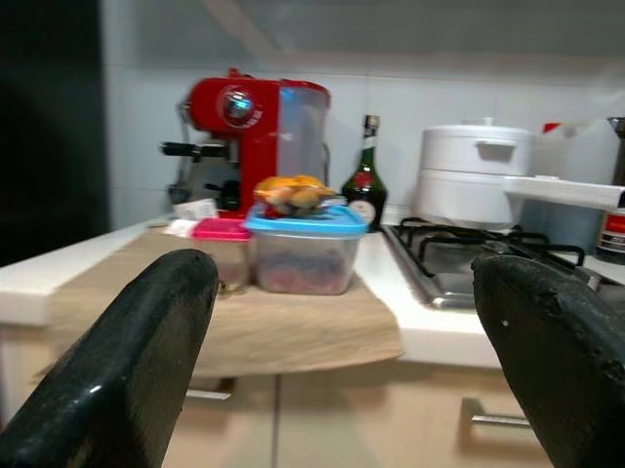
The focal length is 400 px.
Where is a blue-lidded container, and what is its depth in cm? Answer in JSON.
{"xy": [306, 248], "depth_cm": 39.4}
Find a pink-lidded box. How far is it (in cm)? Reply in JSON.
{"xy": [220, 234], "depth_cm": 39.0}
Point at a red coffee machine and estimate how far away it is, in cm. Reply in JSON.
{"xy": [248, 137], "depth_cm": 68.1}
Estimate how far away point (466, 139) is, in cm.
64.9
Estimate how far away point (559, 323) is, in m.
0.068
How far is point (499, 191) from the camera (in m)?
0.641
